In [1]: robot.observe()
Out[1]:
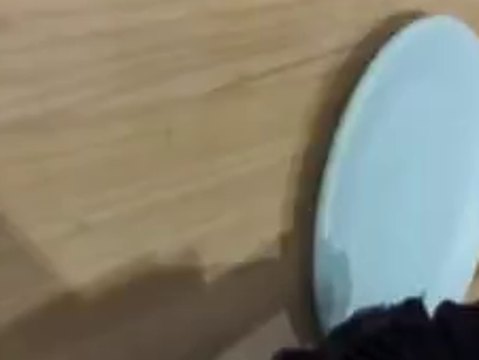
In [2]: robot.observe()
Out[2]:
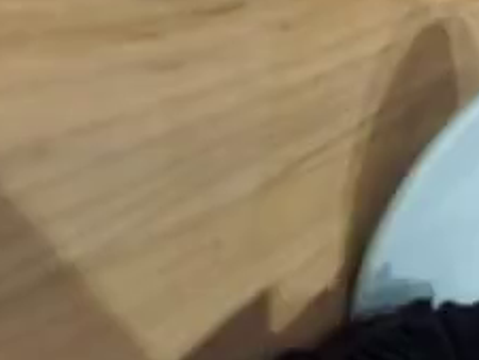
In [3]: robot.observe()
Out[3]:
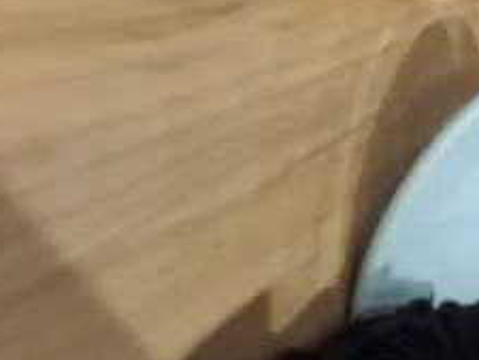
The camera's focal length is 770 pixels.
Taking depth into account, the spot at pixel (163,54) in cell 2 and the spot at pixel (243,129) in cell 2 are 0.026 meters apart.
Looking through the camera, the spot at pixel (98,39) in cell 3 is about 0.100 meters away.
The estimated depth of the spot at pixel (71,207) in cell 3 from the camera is 0.101 meters.
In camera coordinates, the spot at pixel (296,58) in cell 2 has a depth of 0.145 meters.
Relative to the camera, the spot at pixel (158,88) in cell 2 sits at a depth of 0.112 meters.
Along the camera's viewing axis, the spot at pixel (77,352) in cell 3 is 0.107 meters out.
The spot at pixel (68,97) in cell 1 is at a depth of 0.146 meters.
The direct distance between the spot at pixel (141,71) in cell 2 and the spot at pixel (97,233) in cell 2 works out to 0.023 meters.
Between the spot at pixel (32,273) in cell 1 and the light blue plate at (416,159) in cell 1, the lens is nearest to the spot at pixel (32,273) in cell 1.
